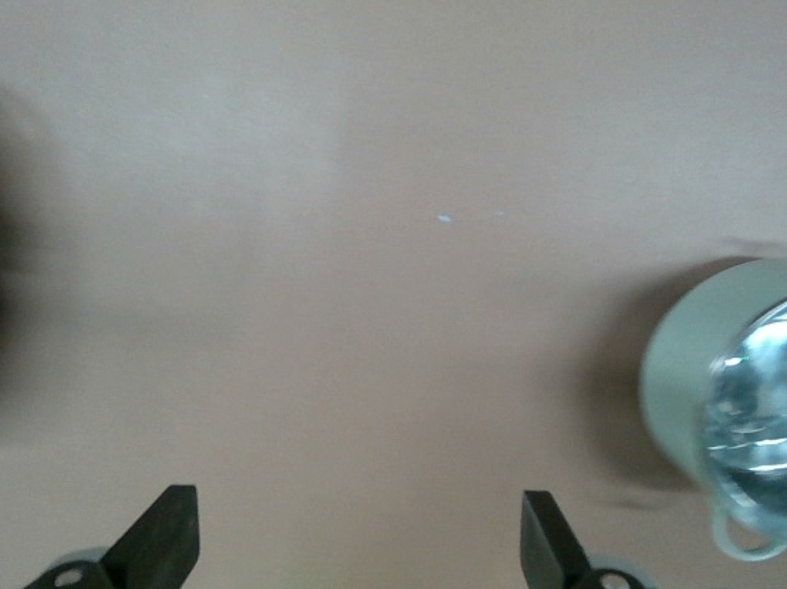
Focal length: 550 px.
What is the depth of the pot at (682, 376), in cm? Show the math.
True span ≈ 27.7 cm
Edge pixels: (742, 264), (742, 558)
Apparent span = 558 − 264 = 294 px
Distance from the camera = focal length × true span ÷ apparent span = 550 × 27.7 ÷ 294 = 51.8 cm
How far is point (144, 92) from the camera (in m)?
0.554
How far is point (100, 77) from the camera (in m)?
0.552
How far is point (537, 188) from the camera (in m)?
0.560
